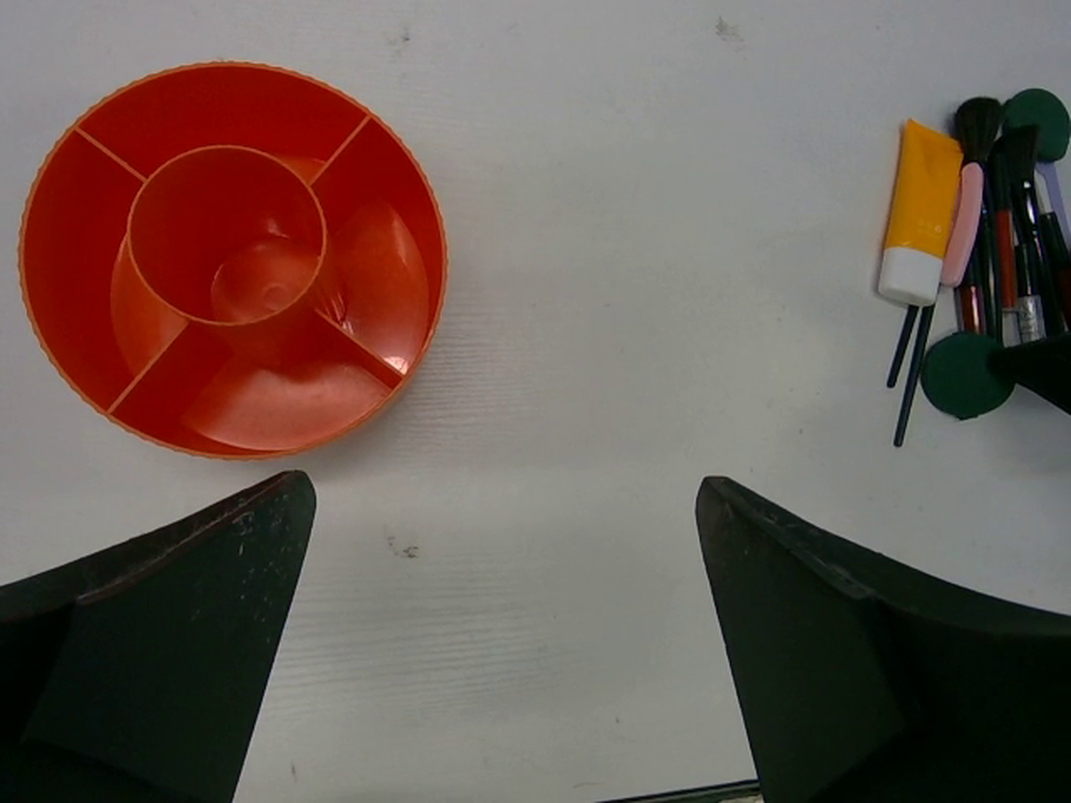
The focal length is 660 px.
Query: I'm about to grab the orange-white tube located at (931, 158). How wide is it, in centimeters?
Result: 3.7 centimeters.
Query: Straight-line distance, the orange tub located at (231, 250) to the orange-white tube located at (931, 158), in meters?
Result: 0.406 meters.
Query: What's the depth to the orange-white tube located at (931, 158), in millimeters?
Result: 400 millimeters.
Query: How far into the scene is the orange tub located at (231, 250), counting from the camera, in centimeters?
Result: 28.3 centimeters.
